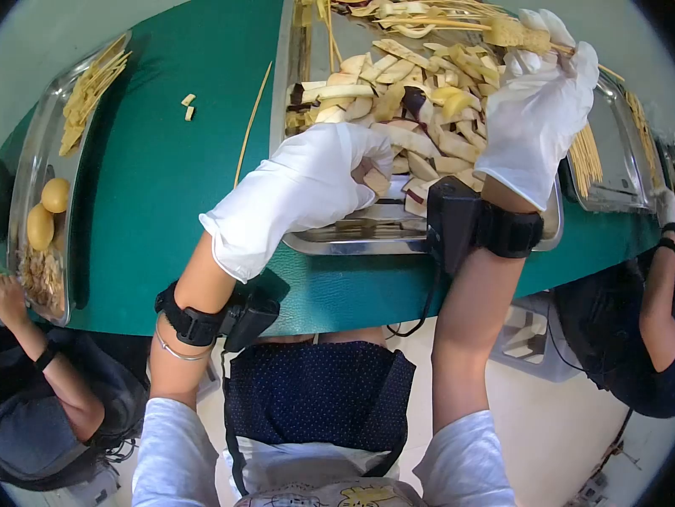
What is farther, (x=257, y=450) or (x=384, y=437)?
(x=384, y=437)

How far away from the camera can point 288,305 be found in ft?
0.863

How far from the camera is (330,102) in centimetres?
24.3

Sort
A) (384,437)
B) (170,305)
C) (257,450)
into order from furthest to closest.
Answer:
1. (384,437)
2. (257,450)
3. (170,305)

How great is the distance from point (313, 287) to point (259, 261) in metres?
0.107

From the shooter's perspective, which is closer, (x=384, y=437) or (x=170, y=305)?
(x=170, y=305)

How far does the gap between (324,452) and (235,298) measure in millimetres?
309

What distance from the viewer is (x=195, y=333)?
174 mm

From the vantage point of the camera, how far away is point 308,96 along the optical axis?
24.1 centimetres

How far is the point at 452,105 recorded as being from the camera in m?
0.231

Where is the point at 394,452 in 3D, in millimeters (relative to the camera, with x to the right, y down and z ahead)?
(112, 369, 372)

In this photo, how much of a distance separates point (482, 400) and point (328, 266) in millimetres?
222

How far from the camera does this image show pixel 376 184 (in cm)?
20.9

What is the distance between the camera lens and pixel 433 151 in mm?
250

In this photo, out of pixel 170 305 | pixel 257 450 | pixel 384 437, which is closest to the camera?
pixel 170 305

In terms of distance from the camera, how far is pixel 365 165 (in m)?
0.221

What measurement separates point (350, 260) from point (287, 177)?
0.132m

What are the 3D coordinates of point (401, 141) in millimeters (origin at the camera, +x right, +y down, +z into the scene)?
(65, -111, 237)

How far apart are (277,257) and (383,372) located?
29.0 centimetres

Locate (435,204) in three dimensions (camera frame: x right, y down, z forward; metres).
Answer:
(0.069, -0.034, 0.170)

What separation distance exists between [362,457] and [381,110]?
1.651ft

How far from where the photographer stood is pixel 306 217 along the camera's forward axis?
16.0 centimetres
